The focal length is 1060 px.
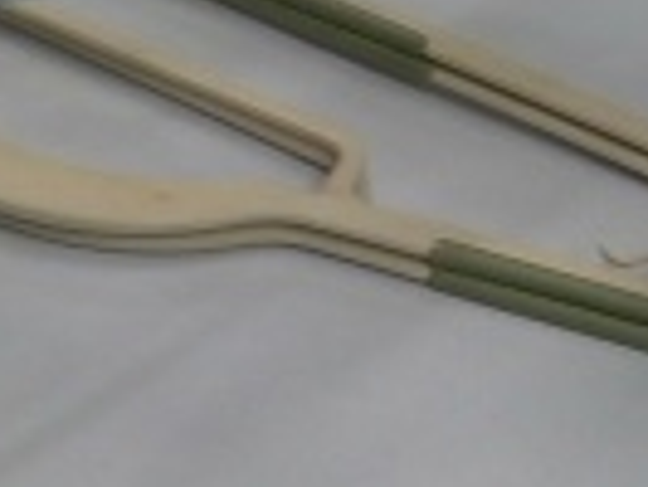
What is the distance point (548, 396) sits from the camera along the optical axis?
23.5cm

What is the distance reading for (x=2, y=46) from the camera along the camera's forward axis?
0.276m

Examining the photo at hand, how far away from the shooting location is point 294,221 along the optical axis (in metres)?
0.245

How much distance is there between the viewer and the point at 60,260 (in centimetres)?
22.9

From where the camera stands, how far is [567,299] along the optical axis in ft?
0.830

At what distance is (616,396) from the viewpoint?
0.786ft

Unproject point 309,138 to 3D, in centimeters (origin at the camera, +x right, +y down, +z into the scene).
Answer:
(-0.4, -2.6, 27.1)

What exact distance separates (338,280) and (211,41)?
9.2 centimetres

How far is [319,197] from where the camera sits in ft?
0.827

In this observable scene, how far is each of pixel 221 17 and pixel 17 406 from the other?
15.0 centimetres

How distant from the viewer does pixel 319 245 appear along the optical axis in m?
0.248

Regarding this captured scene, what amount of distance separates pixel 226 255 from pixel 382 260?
3.7cm

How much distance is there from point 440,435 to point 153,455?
0.061m

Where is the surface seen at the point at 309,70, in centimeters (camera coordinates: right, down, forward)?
(-0.5, -4.8, 30.1)

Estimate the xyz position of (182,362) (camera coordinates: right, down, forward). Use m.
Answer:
(-0.030, 0.025, 0.217)

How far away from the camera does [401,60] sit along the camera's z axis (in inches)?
11.99
